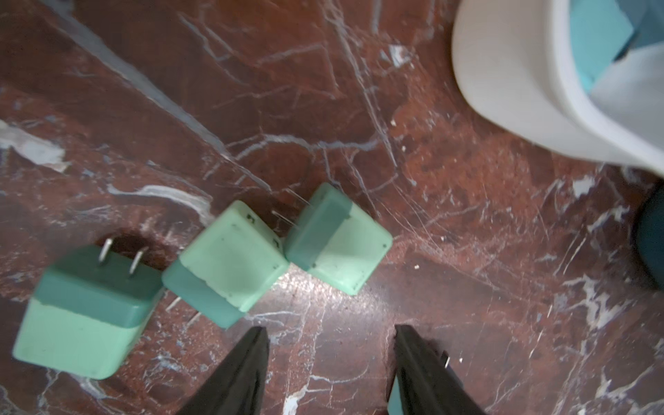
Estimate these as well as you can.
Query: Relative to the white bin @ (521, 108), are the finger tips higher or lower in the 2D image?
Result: Lower.
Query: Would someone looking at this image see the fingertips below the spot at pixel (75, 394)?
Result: No.
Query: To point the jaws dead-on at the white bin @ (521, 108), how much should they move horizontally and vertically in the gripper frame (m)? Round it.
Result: 0.09 m to the right; 0.08 m up.
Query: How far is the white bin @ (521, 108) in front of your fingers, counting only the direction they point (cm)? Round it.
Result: About 5 cm.
